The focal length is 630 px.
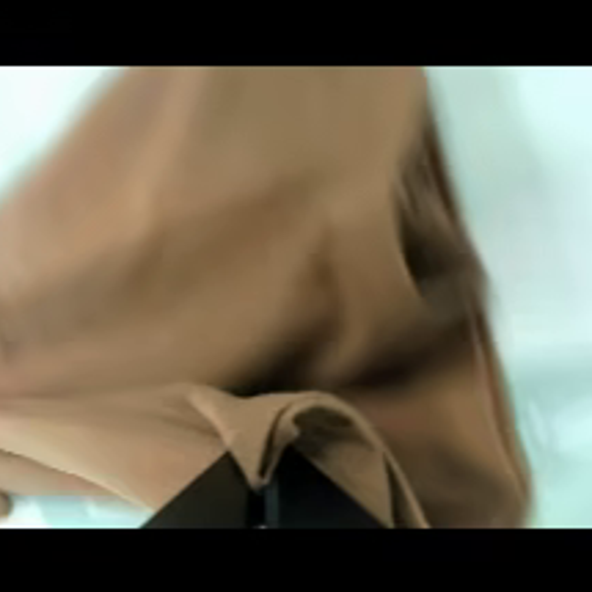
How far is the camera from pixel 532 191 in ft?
0.605

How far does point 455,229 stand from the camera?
20.2cm

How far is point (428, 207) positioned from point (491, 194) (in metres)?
0.021

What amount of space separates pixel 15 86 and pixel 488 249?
0.277 metres

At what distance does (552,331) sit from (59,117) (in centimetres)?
26.1

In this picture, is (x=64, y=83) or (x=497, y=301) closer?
(x=497, y=301)

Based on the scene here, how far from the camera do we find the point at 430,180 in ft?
0.667

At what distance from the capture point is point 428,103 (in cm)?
19.8

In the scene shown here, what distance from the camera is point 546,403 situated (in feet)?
0.646

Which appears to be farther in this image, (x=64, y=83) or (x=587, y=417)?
(x=64, y=83)

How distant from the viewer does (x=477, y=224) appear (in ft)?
0.647

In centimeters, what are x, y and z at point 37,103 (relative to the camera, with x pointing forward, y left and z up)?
(33.5, 13.8, 10.3)

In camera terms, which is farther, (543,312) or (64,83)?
(64,83)

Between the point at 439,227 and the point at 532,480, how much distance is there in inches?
3.43

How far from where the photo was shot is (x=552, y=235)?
0.184 m

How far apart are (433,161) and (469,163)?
0.46 inches

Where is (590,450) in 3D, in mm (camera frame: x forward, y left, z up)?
(192, -87, -46)

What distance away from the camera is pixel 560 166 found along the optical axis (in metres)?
0.178

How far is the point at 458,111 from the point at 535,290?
57 mm

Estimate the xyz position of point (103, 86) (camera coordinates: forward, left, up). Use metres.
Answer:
(0.296, 0.090, 0.098)

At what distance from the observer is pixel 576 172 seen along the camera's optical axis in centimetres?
17.6
